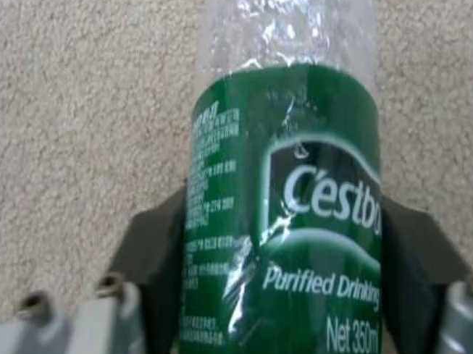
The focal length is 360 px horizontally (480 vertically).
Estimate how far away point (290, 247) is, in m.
0.087
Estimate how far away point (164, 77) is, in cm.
16.7
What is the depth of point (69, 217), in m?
0.160
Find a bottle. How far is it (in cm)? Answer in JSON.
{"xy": [282, 323], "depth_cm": 8.4}
